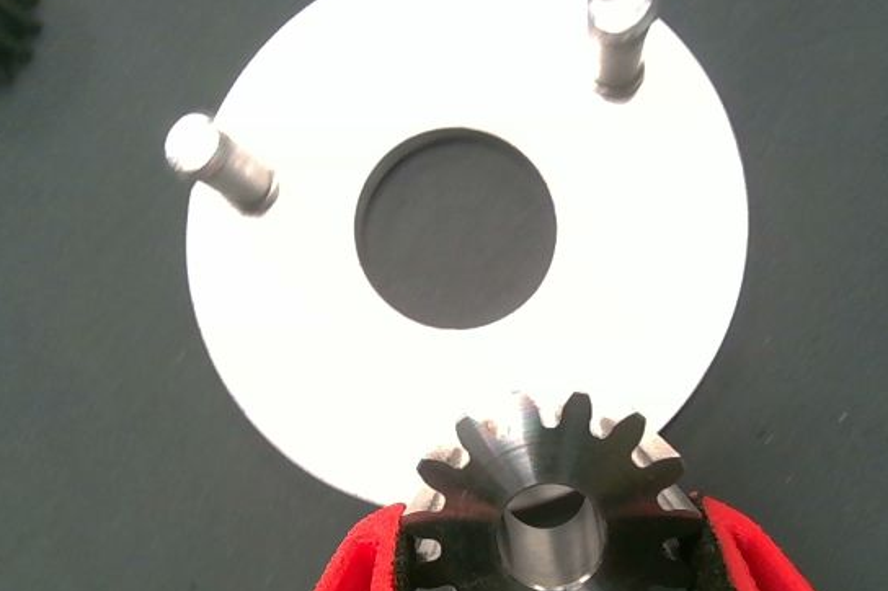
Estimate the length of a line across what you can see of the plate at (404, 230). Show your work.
Physical size ≈ 13.3 cm
Endpoints: (190, 290), (734, 140)
Size in the image = √((734 − 190)² + (290 − 140)²) = 564 px
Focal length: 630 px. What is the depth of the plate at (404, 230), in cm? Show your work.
Distance = focal length × physical size ÷ size in the image = 630 × 13.3 ÷ 564 = 14.9 cm
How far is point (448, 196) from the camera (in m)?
0.155
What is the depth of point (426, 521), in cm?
8.7
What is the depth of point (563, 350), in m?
0.145
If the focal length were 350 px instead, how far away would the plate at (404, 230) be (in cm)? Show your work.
Distance = focal length × physical size ÷ size in the image = 350 × 13.3 ÷ 564 = 8.3 cm
